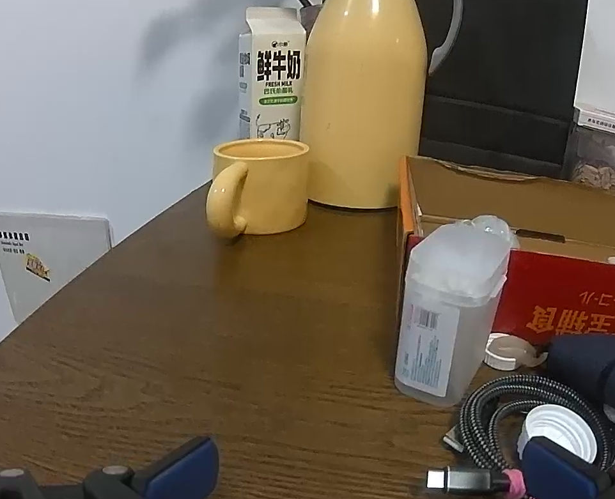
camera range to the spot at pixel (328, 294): 14.0 inches.
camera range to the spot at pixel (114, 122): 34.0 inches.
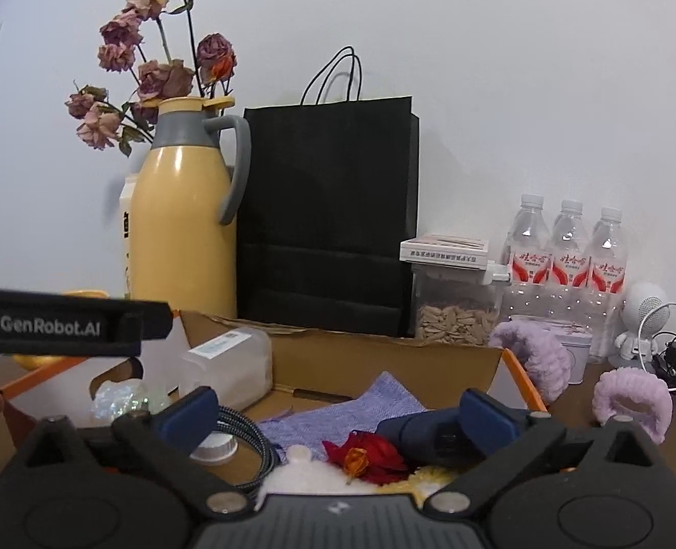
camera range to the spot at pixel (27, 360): 11.8 inches.
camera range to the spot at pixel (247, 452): 9.9 inches.
